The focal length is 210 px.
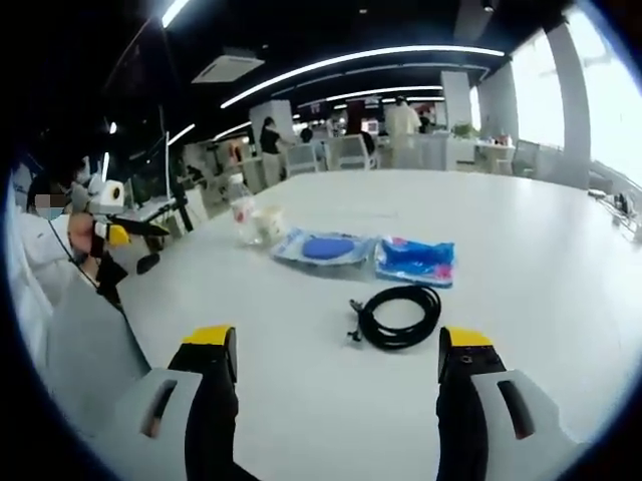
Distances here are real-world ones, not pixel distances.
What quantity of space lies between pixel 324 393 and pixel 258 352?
0.340 feet

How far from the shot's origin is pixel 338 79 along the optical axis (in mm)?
4603

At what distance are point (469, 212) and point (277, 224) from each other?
49.3cm

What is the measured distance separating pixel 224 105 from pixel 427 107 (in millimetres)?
5354

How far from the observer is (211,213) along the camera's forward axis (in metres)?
3.61

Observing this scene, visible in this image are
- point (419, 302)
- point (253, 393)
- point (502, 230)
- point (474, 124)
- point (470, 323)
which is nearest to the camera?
point (253, 393)

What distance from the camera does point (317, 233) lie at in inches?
18.86

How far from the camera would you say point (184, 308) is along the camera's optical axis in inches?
12.28

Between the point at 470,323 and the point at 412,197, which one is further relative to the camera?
the point at 412,197

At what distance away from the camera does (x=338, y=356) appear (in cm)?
21.6

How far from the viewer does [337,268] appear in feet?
1.23

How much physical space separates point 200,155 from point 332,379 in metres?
5.85

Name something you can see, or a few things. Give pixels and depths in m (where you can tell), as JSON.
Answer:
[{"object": "black cable", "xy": [399, 316]}, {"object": "blue packet", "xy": [415, 260], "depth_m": 0.329}, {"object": "blue disc", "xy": [325, 248], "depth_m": 0.407}, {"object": "table", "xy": [522, 230]}]

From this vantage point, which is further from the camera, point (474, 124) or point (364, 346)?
point (474, 124)

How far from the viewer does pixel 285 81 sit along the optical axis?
14.277ft

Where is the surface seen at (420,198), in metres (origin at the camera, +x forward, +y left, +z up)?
(0.616, -0.275, 0.110)

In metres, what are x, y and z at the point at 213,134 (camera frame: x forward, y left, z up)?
(4.543, 3.175, 2.648)

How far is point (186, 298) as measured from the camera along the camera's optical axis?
340mm
